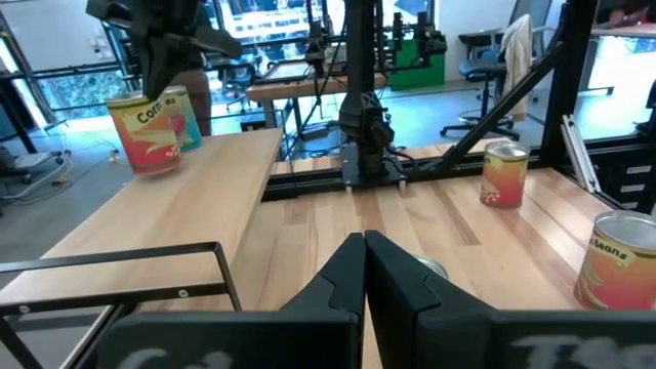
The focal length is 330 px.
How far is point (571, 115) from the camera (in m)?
0.627
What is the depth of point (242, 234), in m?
0.313
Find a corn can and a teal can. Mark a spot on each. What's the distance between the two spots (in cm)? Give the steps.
Corn can: at (139, 116), depth: about 40.7 cm
Teal can: at (174, 96), depth: about 49.5 cm
Difference in the image plane: about 4.8 cm
Depth difference = 49.5 - 40.7 = 8.8 cm
Total distance = sqrt(difference in the image plane^2 + depth difference^2) = sqrt(4.8^2 + 8.8^2) = 10.0 cm
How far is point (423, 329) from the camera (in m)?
0.056
